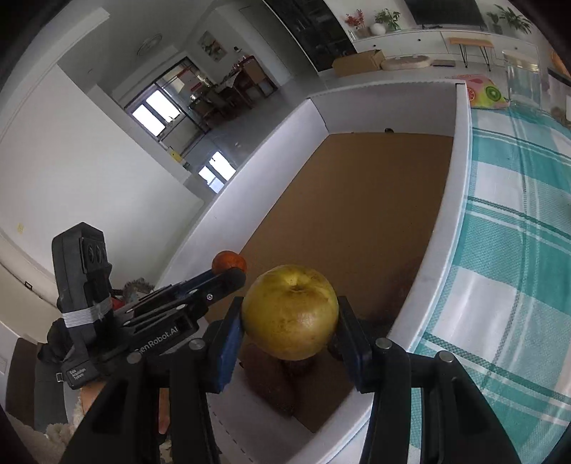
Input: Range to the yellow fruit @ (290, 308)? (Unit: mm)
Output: 92 mm.
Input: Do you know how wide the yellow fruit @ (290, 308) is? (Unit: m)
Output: 0.045 m.
